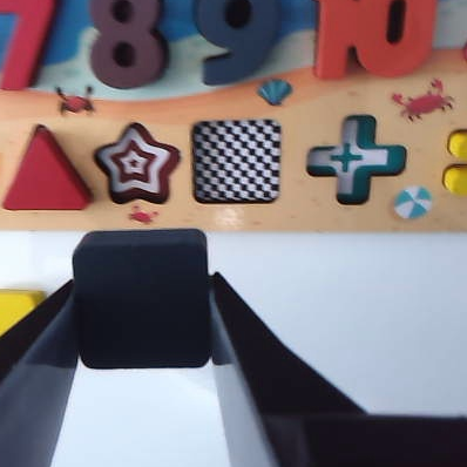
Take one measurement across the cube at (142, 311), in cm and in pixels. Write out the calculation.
Actual size ≈ 3.0 cm
Edges: (140, 230), (144, 367)
Apparent size = √((144 − 140)² + (367 − 230)²) = 137 px
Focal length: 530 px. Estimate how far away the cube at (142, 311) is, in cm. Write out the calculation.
Distance = focal length × actual size ÷ apparent size = 530 × 3.0 ÷ 137 = 11.6 cm
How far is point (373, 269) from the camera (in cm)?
22.8
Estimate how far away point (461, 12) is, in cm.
19.0
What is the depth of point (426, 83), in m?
0.200
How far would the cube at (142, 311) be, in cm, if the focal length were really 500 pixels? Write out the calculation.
Distance = focal length × actual size ÷ apparent size = 500 × 3.0 ÷ 137 = 10.9 cm
